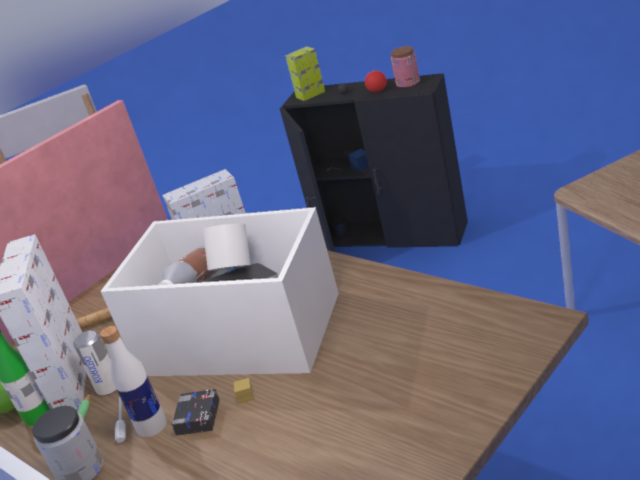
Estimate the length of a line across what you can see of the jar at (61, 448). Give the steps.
Physical size ≈ 8.7 cm
Endpoints: (44, 458), (90, 433)
Apparent size = √((90 − 44)² + (458 − 433)²) = 52 px
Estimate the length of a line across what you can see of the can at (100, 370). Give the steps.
Physical size ≈ 13.9 cm
Endpoints: (83, 333), (111, 393)
Apparent size = √((111 − 83)² + (393 − 333)²) = 66 px
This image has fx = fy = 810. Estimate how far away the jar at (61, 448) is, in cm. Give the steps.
Depth = focal length × physical size / apparent size = 810 × 8.7 / 52 = 135.5 cm
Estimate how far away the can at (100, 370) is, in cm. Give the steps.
Depth = focal length × physical size / apparent size = 810 × 13.9 / 66 = 170.6 cm
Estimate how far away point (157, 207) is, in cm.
234.6
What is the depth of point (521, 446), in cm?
221.2
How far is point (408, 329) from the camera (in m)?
1.617
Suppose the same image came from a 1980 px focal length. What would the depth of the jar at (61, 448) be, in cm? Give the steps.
Depth = focal length × physical size / apparent size = 1980 × 8.7 / 52 = 331.3 cm
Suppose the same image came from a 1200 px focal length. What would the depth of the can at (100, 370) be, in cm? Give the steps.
Depth = focal length × physical size / apparent size = 1200 × 13.9 / 66 = 252.7 cm
